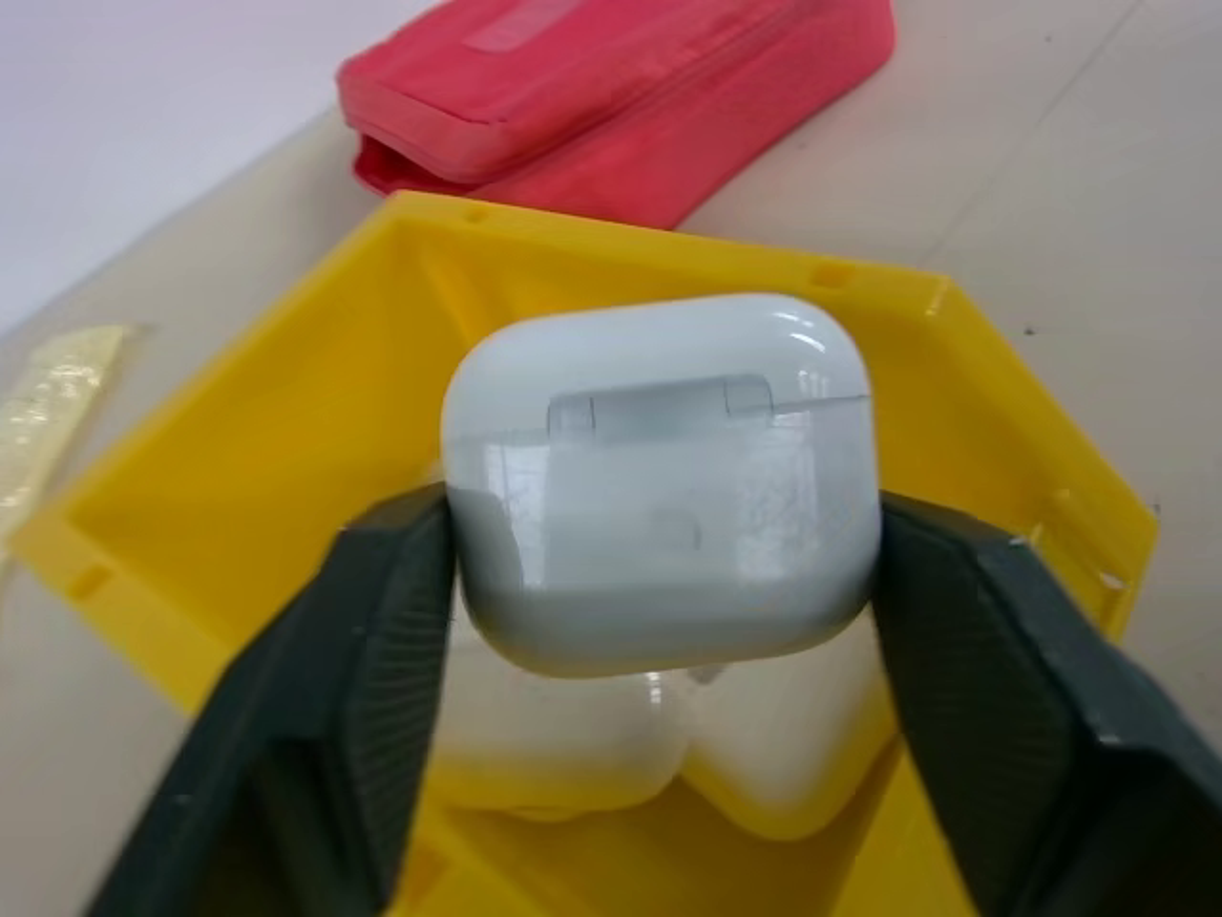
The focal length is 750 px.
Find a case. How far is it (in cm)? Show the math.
Pixel: (657, 476)
Edge pixels: (454, 511), (875, 461)
Size in the image = sqrt((875 - 454)^2 + (511 - 461)^2) = 424 px
Actual size ≈ 5.1 cm
Distance = focal length * actual size / size in the image = 750 * 5.1 / 424 = 9.0 cm
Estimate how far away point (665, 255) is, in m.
0.139
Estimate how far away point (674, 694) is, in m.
0.135
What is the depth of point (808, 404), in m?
0.085
